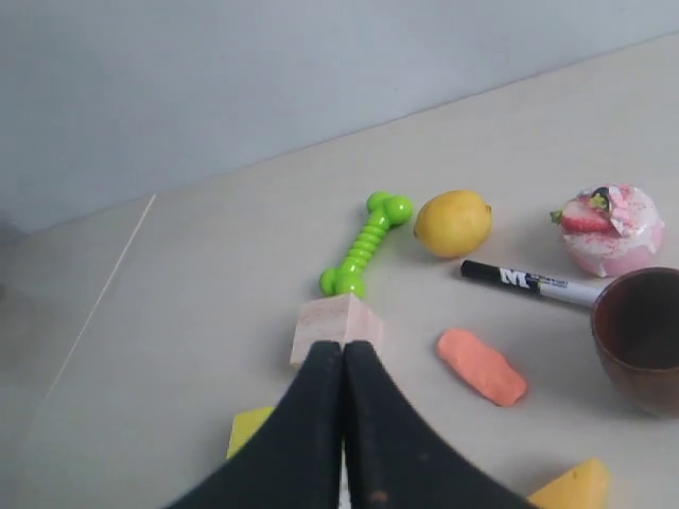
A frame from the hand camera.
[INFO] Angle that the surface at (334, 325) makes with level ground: 1°
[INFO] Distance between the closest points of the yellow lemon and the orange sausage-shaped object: 0.067 m
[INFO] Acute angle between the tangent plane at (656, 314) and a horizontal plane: 66°
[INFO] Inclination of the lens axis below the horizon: 40°
